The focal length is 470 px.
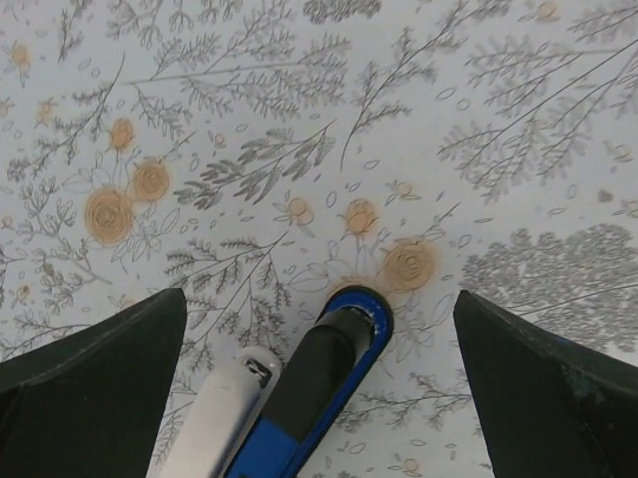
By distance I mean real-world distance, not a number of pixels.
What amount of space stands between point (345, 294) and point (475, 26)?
16.2cm

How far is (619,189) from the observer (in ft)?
0.755

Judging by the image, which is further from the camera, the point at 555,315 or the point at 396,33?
the point at 396,33

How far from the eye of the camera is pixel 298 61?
277 mm

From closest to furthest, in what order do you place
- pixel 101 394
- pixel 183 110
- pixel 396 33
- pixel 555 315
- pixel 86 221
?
pixel 101 394 → pixel 555 315 → pixel 396 33 → pixel 183 110 → pixel 86 221

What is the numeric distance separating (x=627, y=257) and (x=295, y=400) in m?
0.181

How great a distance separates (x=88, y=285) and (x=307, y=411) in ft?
0.634

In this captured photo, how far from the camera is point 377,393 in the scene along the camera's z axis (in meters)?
0.267

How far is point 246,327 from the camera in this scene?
289 millimetres

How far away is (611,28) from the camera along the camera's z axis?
0.230 metres

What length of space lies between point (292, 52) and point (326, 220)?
10.2 centimetres

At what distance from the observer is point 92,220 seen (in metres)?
0.321

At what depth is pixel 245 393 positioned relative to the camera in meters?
0.240

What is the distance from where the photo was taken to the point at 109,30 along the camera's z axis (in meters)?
0.314

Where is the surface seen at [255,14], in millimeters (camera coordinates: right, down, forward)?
(-38, -137, 284)

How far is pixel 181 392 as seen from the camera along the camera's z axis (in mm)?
304

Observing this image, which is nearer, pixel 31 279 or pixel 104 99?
pixel 104 99

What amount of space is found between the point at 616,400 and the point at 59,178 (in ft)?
1.157

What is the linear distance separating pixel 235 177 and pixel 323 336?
0.409ft

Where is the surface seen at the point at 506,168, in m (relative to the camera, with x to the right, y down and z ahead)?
(0.100, -0.038, 0.245)

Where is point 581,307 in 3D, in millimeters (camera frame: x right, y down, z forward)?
(136, 36, 236)

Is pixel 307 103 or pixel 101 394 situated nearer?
pixel 101 394

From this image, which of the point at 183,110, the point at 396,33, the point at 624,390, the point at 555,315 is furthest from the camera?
the point at 183,110
